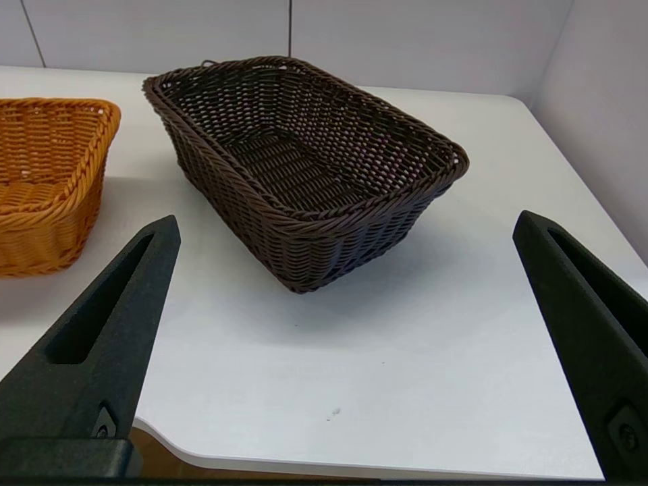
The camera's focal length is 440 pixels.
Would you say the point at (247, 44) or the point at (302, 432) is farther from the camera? point at (247, 44)
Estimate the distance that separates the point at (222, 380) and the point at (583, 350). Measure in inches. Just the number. 9.4
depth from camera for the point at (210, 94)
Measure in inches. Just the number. 18.7
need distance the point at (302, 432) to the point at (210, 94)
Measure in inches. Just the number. 14.5
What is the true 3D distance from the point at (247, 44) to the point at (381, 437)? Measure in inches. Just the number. 23.8
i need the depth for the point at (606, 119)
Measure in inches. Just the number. 21.5
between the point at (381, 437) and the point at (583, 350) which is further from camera point at (381, 437)
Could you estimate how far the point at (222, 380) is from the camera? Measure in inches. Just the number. 11.3
